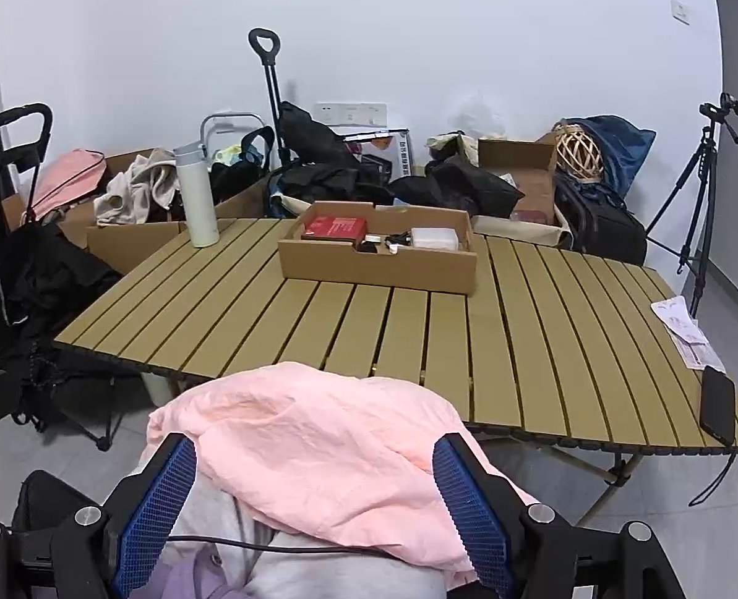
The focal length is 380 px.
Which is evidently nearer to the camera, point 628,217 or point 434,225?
point 434,225

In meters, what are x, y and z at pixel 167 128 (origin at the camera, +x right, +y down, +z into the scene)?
(-0.816, -0.753, 1.331)

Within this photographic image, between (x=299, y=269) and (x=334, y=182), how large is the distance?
0.439 metres

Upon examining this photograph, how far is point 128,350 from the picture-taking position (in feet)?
1.513

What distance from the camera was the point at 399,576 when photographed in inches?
8.76

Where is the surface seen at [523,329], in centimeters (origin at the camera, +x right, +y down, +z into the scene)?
(22.8, 3.9, 52.5)

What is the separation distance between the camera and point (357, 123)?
1.259 meters

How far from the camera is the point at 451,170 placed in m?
0.813

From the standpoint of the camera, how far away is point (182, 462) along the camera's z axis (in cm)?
9.5

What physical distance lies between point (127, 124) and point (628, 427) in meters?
1.938

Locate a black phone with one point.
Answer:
[717,405]

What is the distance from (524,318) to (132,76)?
68.38 inches

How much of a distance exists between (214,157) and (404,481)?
3.788ft

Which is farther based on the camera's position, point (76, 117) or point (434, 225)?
point (76, 117)

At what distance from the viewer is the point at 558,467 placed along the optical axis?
83.4cm

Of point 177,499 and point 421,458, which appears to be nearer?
point 177,499

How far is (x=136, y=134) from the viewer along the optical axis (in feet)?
4.440

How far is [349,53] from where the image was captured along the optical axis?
3.687 feet
